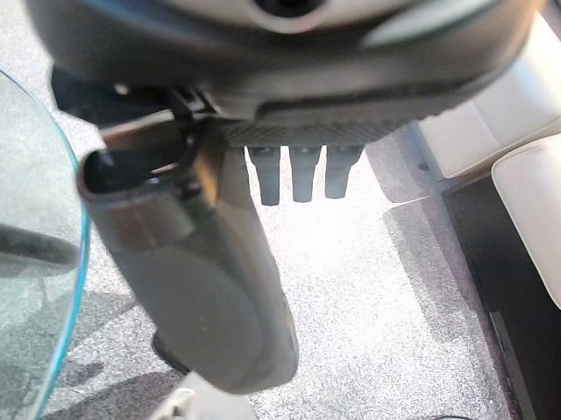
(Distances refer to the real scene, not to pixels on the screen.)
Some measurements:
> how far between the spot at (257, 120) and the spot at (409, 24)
0.032 m.
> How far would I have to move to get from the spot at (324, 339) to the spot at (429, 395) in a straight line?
0.232 m.
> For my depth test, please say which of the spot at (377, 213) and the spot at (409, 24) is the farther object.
The spot at (377, 213).
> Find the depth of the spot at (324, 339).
0.511 m.
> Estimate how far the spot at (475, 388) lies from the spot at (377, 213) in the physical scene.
0.409 m.
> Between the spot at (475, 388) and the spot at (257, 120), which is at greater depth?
The spot at (475, 388).
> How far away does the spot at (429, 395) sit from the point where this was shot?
0.515 m.
